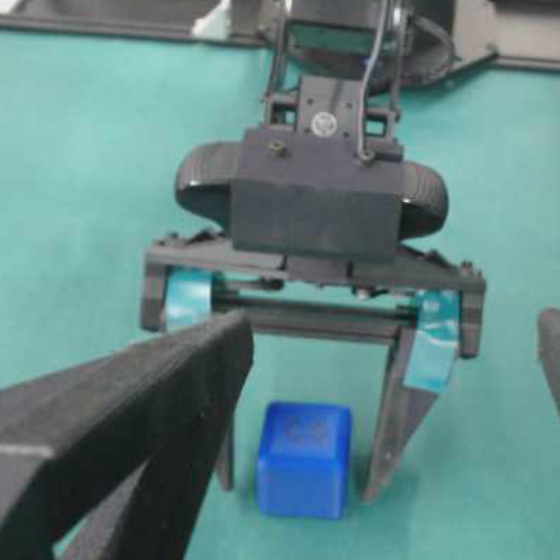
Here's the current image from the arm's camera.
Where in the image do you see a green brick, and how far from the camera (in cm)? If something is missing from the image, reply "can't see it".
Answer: can't see it
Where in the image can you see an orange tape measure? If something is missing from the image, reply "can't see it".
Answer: can't see it
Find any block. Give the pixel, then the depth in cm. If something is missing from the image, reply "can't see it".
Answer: x=306, y=459, 39 centimetres
